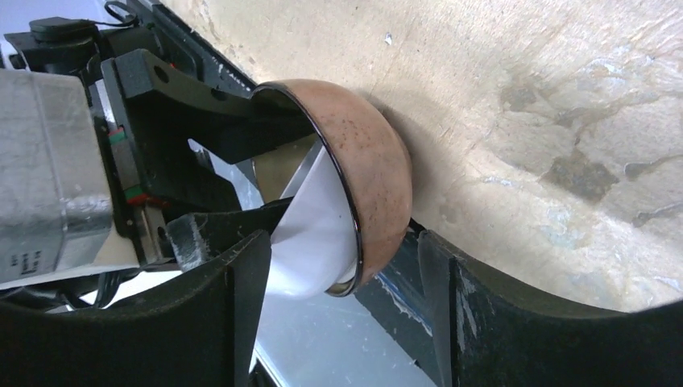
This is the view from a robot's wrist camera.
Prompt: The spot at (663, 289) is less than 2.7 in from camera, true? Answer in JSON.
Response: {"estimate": false}

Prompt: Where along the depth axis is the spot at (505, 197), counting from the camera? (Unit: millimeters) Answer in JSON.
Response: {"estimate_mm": 183}

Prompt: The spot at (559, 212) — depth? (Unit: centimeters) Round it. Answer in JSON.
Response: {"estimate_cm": 17}

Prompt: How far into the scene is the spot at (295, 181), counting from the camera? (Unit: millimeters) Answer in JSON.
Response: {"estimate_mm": 220}

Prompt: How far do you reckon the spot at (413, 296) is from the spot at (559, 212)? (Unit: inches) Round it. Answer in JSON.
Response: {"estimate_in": 5}

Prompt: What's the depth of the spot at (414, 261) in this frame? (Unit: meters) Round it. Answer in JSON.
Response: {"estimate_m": 0.25}

